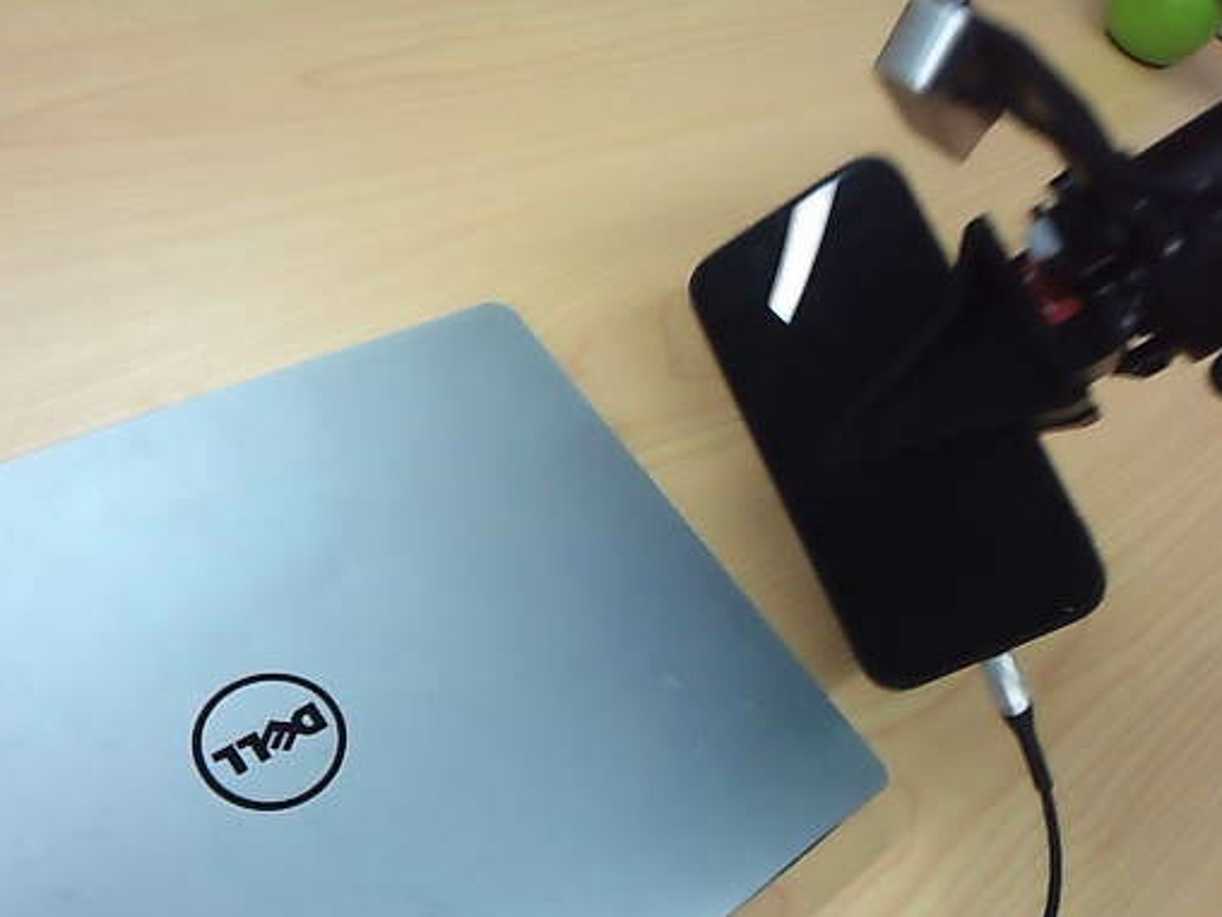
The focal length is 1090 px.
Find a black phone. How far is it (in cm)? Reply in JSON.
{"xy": [946, 542], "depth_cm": 34.4}
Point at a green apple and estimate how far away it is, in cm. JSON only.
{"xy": [1160, 20], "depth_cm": 72.4}
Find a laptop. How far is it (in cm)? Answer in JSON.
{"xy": [311, 675], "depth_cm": 31.5}
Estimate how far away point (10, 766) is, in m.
0.278
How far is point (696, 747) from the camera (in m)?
0.343
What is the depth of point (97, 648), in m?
0.300
